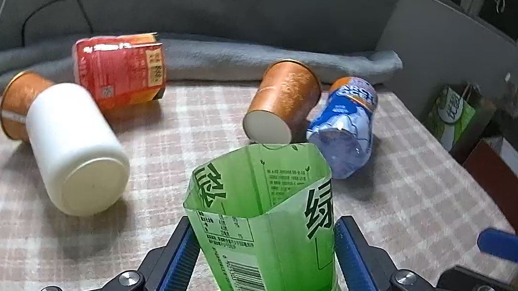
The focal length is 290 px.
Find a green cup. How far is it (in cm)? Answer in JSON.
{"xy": [269, 249], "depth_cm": 9.1}
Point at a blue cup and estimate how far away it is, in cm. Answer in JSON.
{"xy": [344, 127], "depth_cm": 24.7}
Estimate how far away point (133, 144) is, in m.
0.262
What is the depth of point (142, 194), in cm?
22.4
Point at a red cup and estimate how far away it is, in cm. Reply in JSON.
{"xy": [119, 75], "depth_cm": 24.7}
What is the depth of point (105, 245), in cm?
18.1
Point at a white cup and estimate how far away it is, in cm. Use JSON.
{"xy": [74, 150], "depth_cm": 15.6}
